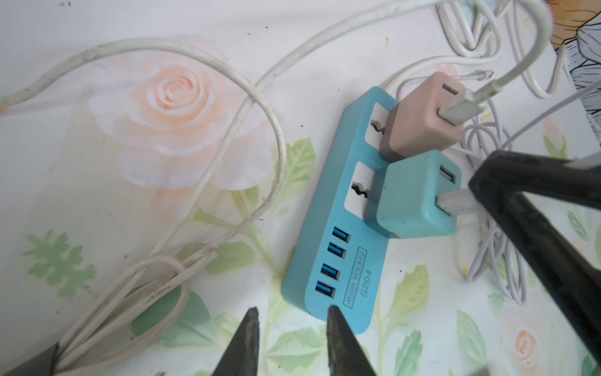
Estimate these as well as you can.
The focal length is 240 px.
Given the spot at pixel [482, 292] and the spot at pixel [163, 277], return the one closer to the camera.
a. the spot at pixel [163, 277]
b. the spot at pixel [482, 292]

a

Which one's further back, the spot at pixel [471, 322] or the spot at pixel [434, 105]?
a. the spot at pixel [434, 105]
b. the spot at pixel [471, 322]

b

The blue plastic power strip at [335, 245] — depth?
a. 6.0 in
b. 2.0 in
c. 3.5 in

a

